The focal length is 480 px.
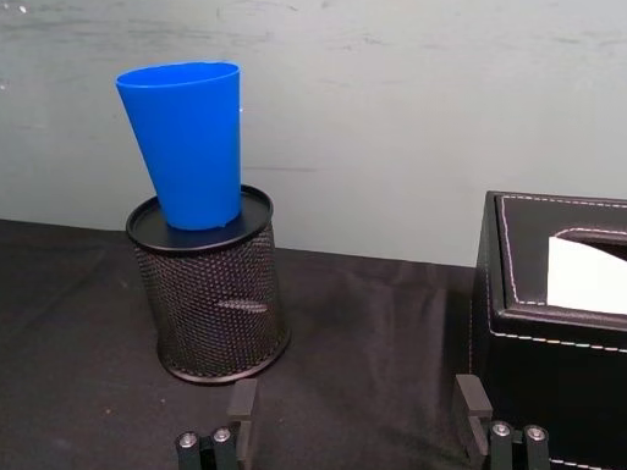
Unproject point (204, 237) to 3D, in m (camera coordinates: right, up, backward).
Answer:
(-0.058, -0.001, -0.259)

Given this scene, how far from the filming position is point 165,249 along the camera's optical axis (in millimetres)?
248

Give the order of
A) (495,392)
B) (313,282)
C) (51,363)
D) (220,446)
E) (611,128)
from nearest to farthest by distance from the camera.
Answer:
(220,446), (495,392), (51,363), (313,282), (611,128)

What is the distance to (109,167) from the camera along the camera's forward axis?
0.813 meters

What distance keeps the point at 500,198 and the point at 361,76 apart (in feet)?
1.311

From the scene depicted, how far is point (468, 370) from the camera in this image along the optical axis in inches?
11.61

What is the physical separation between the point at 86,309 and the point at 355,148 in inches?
17.27

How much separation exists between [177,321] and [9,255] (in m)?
0.263

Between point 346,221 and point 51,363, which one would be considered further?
point 346,221

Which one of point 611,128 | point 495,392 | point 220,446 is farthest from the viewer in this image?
point 611,128

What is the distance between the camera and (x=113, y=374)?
30.6 cm

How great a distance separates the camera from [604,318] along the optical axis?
0.188 meters

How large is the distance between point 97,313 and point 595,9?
0.606m

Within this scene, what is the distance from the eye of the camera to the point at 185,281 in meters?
0.258

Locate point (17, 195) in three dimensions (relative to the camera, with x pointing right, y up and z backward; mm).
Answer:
(-549, 73, -896)

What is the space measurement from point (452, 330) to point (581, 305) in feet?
0.453

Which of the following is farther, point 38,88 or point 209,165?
point 38,88

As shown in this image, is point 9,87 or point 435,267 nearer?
point 435,267

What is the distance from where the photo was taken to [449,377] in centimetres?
29.1

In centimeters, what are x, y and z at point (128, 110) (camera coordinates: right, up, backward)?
(-9.1, 6.2, -23.9)

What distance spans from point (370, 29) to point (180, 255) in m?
0.471

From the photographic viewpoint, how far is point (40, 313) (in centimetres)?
36.4

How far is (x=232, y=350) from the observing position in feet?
0.940
